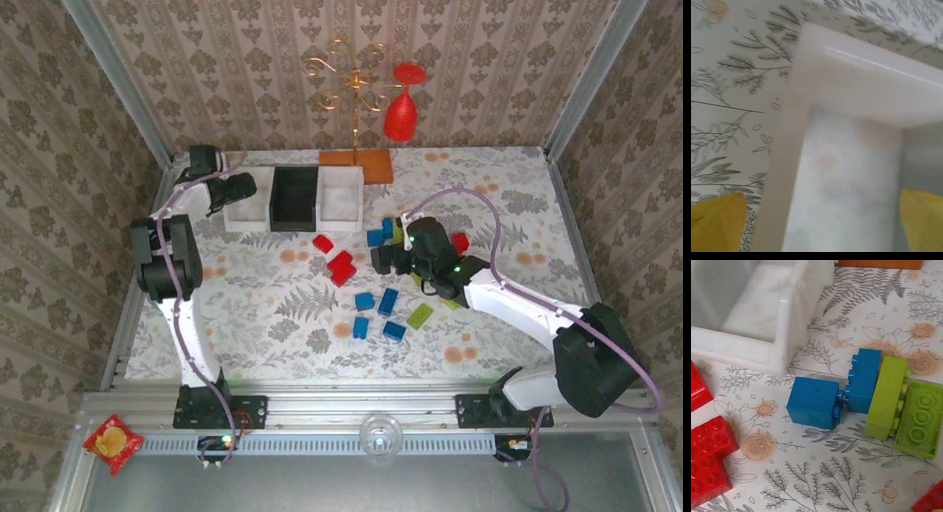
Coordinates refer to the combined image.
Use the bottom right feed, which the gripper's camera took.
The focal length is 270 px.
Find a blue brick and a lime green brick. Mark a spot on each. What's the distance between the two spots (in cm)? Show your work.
Blue brick: pixel (813, 402), depth ≈ 22.2 cm
Lime green brick: pixel (921, 418), depth ≈ 22.1 cm
Difference in the image plane ≈ 9.0 cm
Depth difference = 22.2 - 22.1 = 0.1 cm
Straight-line distance = √(difference in the image plane² + depth difference²) = √(9.0² + 0.1²) = 9.0 cm
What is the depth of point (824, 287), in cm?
30.9
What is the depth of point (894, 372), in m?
0.220
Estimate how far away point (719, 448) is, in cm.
23.6
